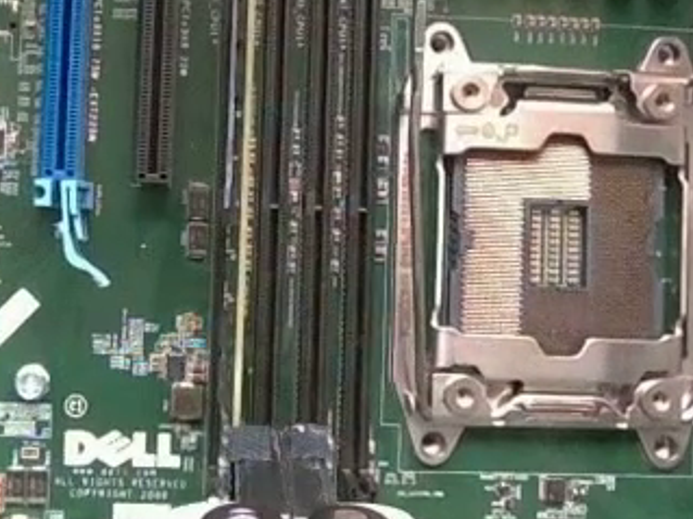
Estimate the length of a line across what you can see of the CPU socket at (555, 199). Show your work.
True size ≈ 8.3 cm
Endpoints: (555, 70), (555, 426)
Size in the image = 426 − 70 = 356 px
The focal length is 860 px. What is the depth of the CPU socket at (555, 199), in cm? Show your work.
Depth = focal length × true size ÷ size in the image = 860 × 8.3 ÷ 356 = 20.1 cm
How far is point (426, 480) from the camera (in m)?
0.199
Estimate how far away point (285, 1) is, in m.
0.201
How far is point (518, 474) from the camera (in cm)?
20.0
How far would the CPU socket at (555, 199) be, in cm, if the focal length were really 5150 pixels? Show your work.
Depth = focal length × true size ÷ size in the image = 5150 × 8.3 ÷ 356 = 120.1 cm
